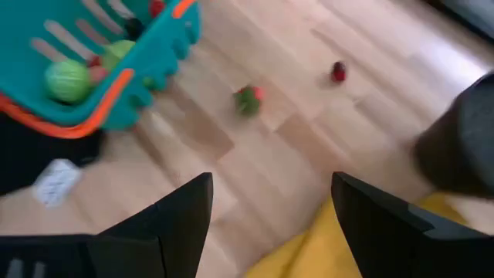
Horizontally speaking, is the basket at (106, 111) right of the tool tip?
Options: Yes | No
No
Distance the end effector must still advance to draw even with the basket at (106, 111)?
Options: 0.123 m | 0.041 m | 0.086 m | 0.060 m
0.123 m
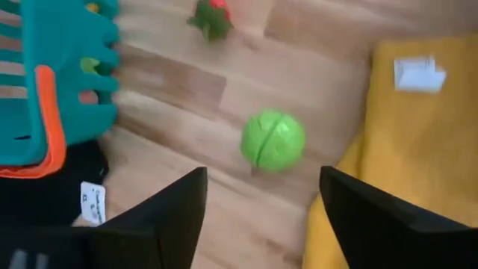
Horizontally speaking, is the green ball right of the tool tip?
Options: Yes | No
Yes
Distance the end effector must still advance to draw even with the green ball?
Options: 0.072 m | 0.034 m | 0.016 m | 0.008 m
0.072 m
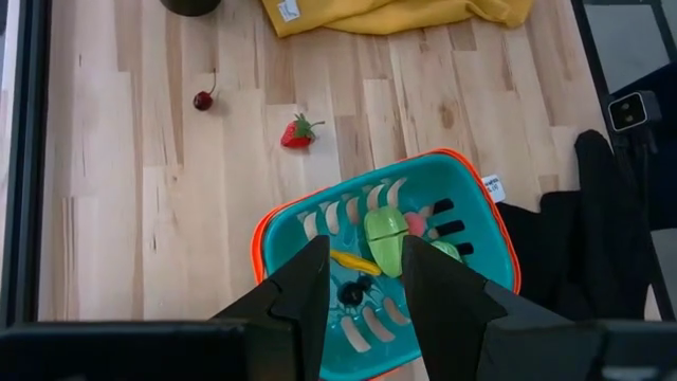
Horizontally speaking, is the cherry at (203, 101) right of the tool tip?
Options: Yes | No
No
Distance the end effector must still advance to draw even with the strawberry at (297, 138)?
Options: 0.176 m | 0.488 m | 0.293 m
0.293 m
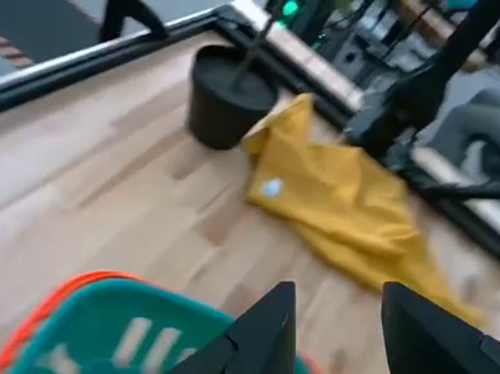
Horizontally speaking, is the basket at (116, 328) right of the tool tip?
Options: Yes | No
No
Distance the end effector must still advance to draw even with the basket?
Options: 0.344 m | 0.945 m | 0.208 m | 0.570 m
0.208 m
